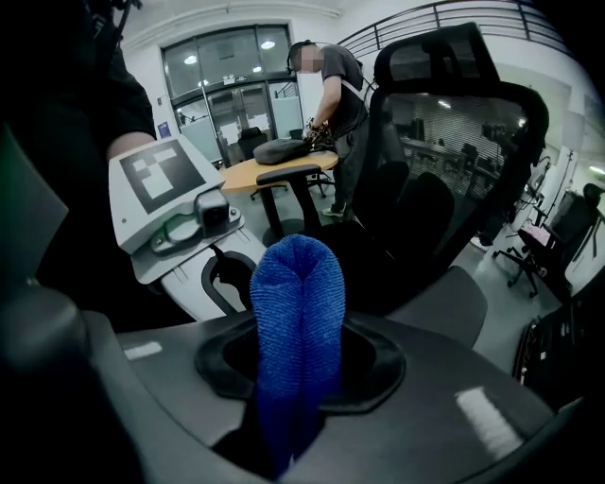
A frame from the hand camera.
- proximity winner the spot at (279, 328) vs the spot at (234, 183): the spot at (279, 328)
- distance camera to the cloth at (297, 293): 8 centimetres
- depth gap the spot at (377, 129) vs the spot at (291, 265): 29 centimetres
- viewer distance to the spot at (182, 190): 8 centimetres
- the spot at (216, 139) camera range: 306 centimetres
- distance from camera to the spot at (291, 149): 89 centimetres
